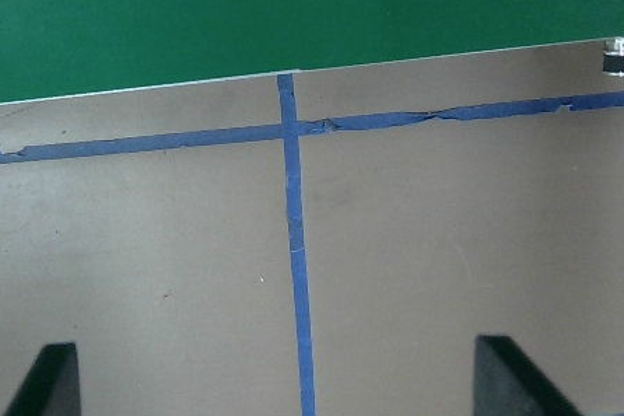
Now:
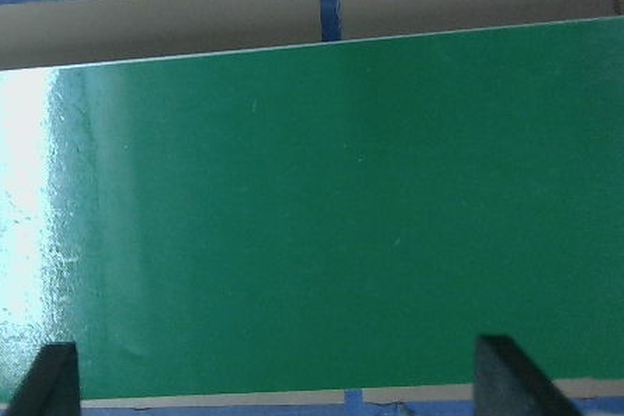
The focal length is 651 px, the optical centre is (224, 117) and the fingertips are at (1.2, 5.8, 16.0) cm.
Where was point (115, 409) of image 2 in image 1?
[89, 143]
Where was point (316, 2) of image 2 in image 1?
out of view
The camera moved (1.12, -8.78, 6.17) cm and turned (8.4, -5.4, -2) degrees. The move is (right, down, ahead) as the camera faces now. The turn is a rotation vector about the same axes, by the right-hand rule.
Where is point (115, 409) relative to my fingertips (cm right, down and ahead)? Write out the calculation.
In image 1: (89, 143)
Lens distortion: small
Corrected for the turn = (89, 143) rotated by (-8.4, 5.4, 2) degrees = (148, 235)
Disparity in y = 235 − 409 = -174 px
Pixels from centre = 235 − 117 = 118 px
Depth = (focal length × move down − pixels from centre × move ahead) ÷ disparity = (651 × (-8.78) − 118 × 6.17) ÷ (-174) = (-5715.78 − 728.06) ÷ (-174) = -6443.84 ÷ (-174) = 37.0 cm
Right of the camera = (x − centre x) × depth ÷ focal length = (115 − 224) × 37.0 ÷ 651 = -6.2 cm
Down from the camera = (y − centre y) × depth ÷ focal length = (409 − 117) × 37.0 ÷ 651 = 16.6 cm
From the fingertips = (right, down, depth) − fingertips = (-6.2, 16.6, 37.0) − (1.2, 5.8, 16.0) = (-7.4, 10.8, 21.0) cm
Would the fingertips close on that exact spot? no
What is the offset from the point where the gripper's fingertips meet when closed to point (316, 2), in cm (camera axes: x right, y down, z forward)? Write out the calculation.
In image 1: out of view, so can't triangulate
Estimated depth ≈ 33.9 cm
Right of the camera = (x − centre x) × depth ÷ focal length = (316 − 224) × 33.9 ÷ 651 = 4.8 cm
Down from the camera = (y − centre y) × depth ÷ focal length = (2 − 117) × 33.9 ÷ 651 = -6.0 cm
From the fingertips = (right, down, depth) − fingertips = (4.8, -6.0, 33.9) − (1.2, 5.8, 16.0) = (3.6, -11.8, 17.9) cm
Would the fingertips close on that exact spot? no
